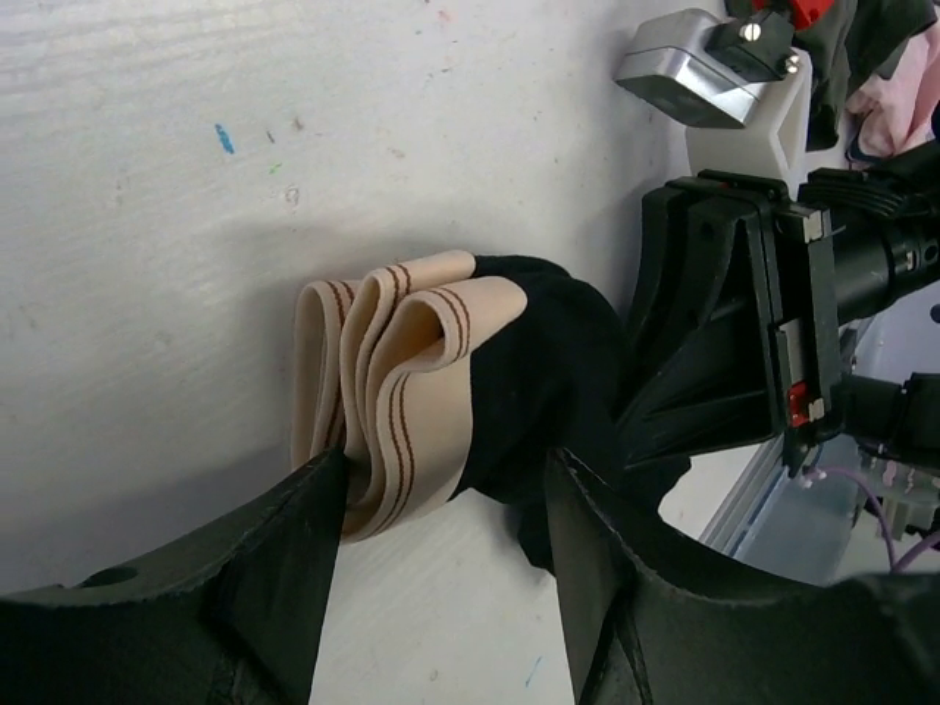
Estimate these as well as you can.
Q: I need to line up with the black cloth near (870, 33). How far sideways? Reply in plain English.
A: It's 26.6 cm to the right.
Q: Would the black cloth near (870, 33) remain out ahead of the end effector after it moves 10 cm forward?
A: yes
